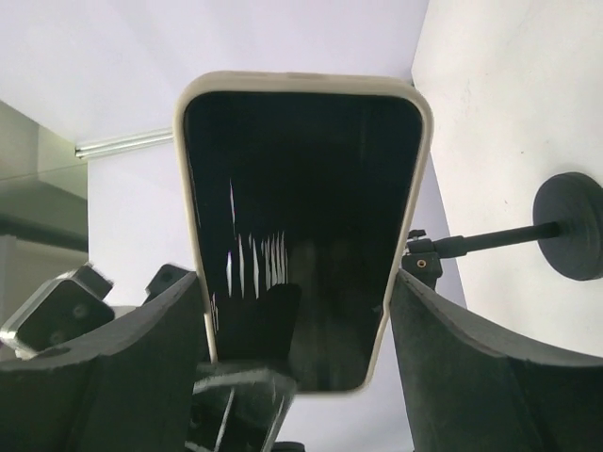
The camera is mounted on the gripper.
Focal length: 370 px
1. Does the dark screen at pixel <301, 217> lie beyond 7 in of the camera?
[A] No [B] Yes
[A] No
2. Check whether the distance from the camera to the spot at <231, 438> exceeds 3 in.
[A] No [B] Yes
[B] Yes
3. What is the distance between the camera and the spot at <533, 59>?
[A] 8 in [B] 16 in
[B] 16 in
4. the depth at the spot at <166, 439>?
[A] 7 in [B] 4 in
[B] 4 in
